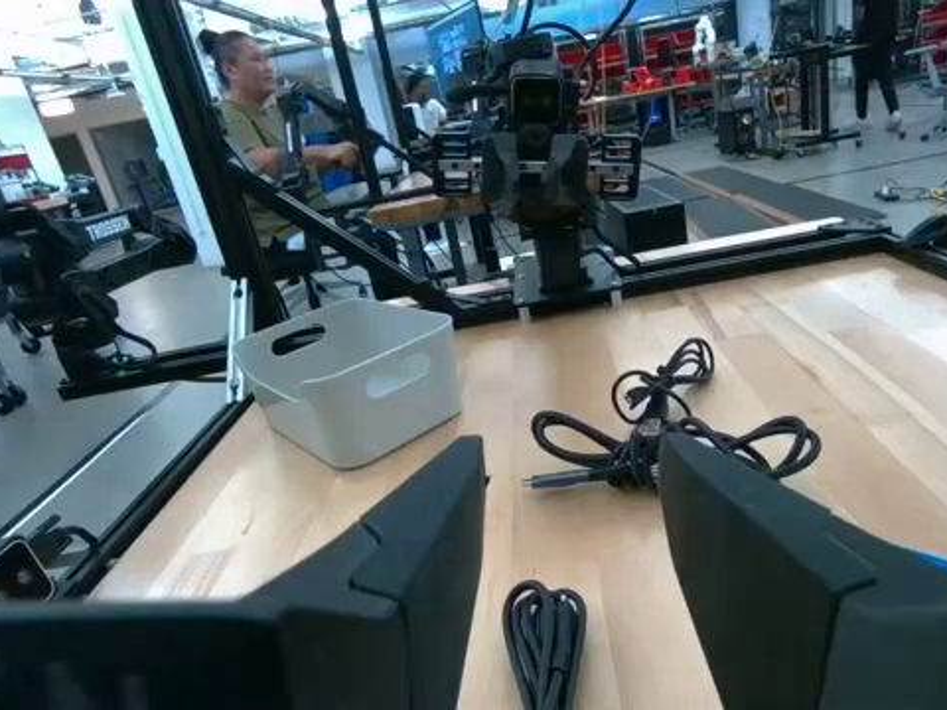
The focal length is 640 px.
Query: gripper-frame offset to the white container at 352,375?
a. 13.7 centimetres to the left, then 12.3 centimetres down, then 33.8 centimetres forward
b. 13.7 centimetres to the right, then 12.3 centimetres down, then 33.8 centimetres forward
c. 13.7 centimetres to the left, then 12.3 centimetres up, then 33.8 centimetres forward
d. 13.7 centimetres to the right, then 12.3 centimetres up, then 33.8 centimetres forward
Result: a
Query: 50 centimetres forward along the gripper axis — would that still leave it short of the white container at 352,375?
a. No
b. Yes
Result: a
